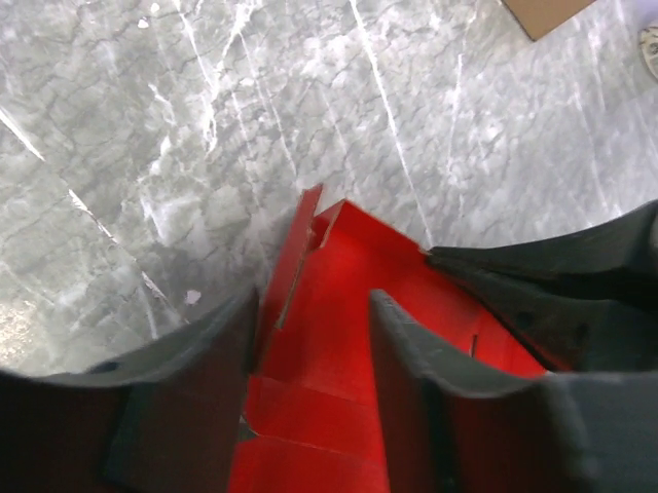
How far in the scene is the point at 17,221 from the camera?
0.141m

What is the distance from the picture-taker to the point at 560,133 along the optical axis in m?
0.334

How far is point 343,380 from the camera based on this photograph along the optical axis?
0.194m

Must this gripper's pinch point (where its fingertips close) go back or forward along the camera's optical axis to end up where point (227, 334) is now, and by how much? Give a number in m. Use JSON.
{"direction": "back", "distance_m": 0.039}

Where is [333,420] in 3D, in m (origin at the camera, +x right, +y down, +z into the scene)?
(0.003, 0.081, 0.189)

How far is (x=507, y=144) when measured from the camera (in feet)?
0.962

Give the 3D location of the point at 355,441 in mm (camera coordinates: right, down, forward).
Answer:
(13, 92, 192)

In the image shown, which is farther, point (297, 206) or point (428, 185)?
point (428, 185)

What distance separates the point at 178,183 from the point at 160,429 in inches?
4.90

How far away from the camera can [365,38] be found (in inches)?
9.40

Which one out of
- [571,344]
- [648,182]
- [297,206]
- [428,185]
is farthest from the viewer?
[648,182]

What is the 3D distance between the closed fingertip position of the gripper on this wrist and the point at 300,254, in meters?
0.022

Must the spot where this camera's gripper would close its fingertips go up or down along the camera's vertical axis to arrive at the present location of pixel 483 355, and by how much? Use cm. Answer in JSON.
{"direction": "down", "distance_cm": 4.8}

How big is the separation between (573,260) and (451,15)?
0.762 feet

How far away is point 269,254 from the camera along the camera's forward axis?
18.7cm

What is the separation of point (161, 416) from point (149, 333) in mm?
98

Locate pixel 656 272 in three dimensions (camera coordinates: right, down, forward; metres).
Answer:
(0.078, 0.006, 0.094)

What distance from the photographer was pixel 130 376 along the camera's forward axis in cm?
6.9

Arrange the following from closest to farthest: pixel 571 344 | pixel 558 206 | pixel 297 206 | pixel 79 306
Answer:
1. pixel 571 344
2. pixel 79 306
3. pixel 297 206
4. pixel 558 206

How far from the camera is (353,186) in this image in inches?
8.56

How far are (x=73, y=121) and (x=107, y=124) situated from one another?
1.2 centimetres

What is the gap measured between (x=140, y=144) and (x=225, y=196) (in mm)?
41

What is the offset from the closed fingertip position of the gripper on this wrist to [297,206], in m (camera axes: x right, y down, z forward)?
(-0.009, -0.038, 0.049)

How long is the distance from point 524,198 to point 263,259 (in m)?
0.209

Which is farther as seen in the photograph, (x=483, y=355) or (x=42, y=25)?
(x=483, y=355)

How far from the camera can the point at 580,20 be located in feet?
1.266
